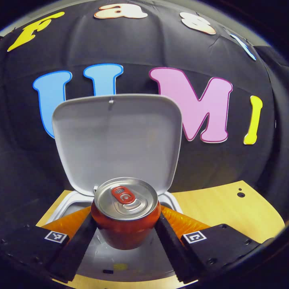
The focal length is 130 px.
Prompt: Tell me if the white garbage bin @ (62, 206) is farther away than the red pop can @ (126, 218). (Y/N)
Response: Y

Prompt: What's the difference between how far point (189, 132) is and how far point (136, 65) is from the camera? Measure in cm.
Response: By about 11.6 cm.

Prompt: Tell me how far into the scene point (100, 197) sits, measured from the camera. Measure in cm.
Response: Depth: 9.6 cm.

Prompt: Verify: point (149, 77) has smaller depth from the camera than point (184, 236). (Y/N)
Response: N

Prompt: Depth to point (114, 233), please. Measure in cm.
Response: It's about 8.5 cm away.

